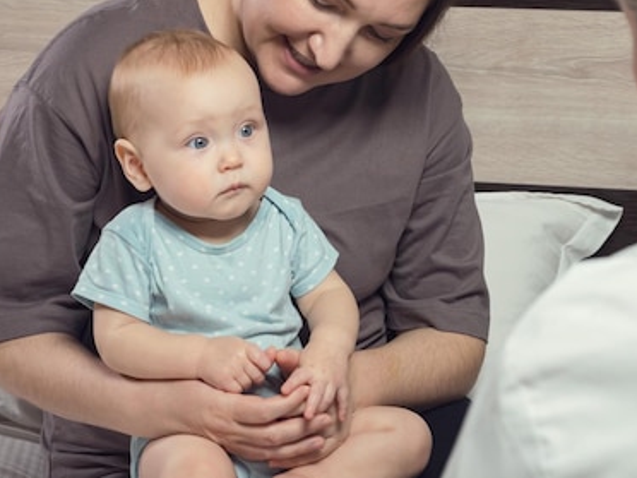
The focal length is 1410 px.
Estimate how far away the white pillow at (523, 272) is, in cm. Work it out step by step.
Edges: (476, 193), (476, 392)
Actual span ≈ 31.0 cm
Apparent span = 392 - 193 = 199 px
Depth = focal length * actual span / apparent span = 1410 * 31.0 / 199 = 219.6 cm
